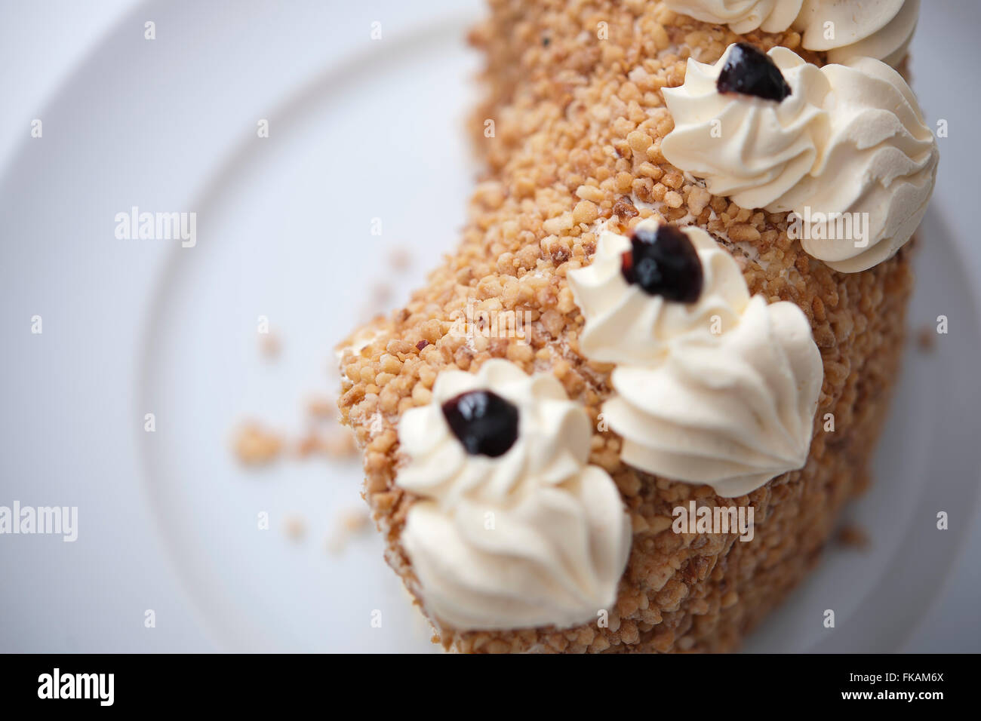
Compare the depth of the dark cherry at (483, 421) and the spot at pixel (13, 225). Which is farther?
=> The spot at pixel (13, 225).
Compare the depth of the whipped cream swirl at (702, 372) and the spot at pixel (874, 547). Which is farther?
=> The spot at pixel (874, 547).
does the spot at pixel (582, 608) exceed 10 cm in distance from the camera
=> Yes.
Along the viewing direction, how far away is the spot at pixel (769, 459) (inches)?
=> 6.4 in.
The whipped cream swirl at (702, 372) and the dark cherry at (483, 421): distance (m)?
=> 0.032 m.
